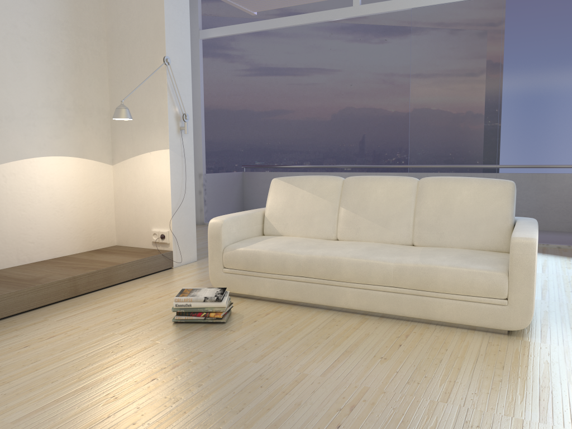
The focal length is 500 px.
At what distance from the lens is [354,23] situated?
38.1 feet

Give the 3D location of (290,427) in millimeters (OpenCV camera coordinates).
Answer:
(16, 793, 1845)

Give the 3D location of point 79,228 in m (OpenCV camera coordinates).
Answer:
(-1.87, 0.13, 4.47)

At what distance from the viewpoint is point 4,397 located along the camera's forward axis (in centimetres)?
209

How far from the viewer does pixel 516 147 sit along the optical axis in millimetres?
5490

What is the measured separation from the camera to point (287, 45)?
1090 centimetres

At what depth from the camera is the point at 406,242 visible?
3526mm

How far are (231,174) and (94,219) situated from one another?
12.1 ft

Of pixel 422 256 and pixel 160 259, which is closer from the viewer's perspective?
pixel 422 256

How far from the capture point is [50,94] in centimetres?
415

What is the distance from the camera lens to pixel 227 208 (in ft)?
26.5

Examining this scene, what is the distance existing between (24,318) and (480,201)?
3.06 metres

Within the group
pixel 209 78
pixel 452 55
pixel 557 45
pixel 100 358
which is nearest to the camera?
pixel 100 358

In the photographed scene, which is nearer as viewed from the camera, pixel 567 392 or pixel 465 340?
pixel 567 392

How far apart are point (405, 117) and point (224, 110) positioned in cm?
424

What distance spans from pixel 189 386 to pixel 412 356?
111 centimetres

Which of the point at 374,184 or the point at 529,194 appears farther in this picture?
the point at 529,194

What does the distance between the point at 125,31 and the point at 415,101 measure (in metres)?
3.36

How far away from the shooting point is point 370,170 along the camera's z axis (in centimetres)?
1164

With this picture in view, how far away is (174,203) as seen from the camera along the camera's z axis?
4534mm

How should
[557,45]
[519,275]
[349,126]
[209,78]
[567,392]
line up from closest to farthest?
[567,392] → [519,275] → [557,45] → [209,78] → [349,126]

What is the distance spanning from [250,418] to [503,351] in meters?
1.41

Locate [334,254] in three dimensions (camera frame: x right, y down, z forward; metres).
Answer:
(0.31, 0.26, 3.22)
